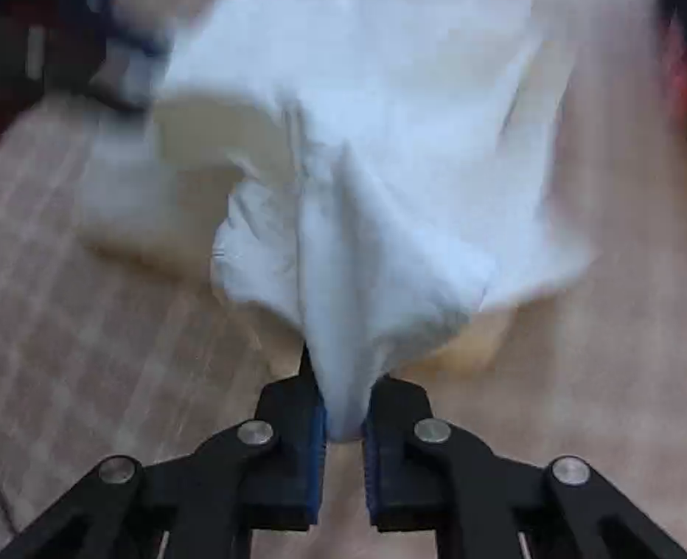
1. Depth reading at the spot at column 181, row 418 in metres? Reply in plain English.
Approximately 0.201 m.
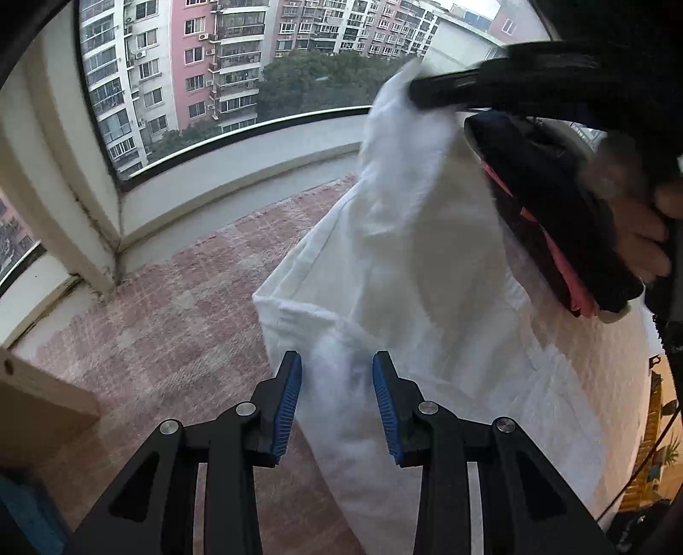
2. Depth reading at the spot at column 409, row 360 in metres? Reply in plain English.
Approximately 0.149 m.
